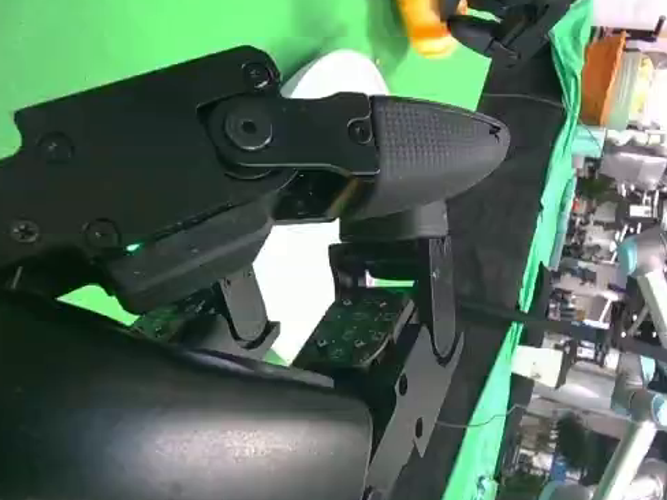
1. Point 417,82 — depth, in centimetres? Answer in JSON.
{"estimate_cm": 52.3}
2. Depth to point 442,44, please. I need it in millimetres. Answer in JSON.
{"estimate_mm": 440}
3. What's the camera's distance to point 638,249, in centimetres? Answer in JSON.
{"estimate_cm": 123.9}
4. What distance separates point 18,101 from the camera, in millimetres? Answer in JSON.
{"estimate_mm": 194}
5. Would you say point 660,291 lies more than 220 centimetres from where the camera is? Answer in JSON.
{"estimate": false}
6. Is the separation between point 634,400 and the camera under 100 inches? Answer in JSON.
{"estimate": true}
